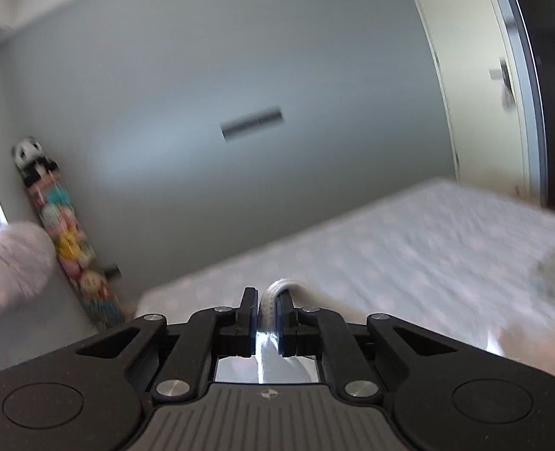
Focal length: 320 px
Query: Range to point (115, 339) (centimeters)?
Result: 7.8 cm
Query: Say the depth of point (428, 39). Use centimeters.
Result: 209.8 cm
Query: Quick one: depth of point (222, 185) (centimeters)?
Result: 205.6 cm
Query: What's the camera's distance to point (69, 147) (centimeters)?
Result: 174.1 cm
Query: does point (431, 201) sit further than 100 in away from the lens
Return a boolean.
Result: False
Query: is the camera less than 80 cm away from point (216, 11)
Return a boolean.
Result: False
